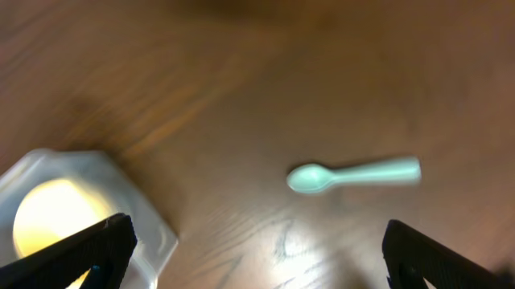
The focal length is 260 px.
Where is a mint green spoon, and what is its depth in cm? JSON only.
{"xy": [311, 177], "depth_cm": 32.4}
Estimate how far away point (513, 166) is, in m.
0.312
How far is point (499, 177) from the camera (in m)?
0.314
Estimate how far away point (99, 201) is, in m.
0.266
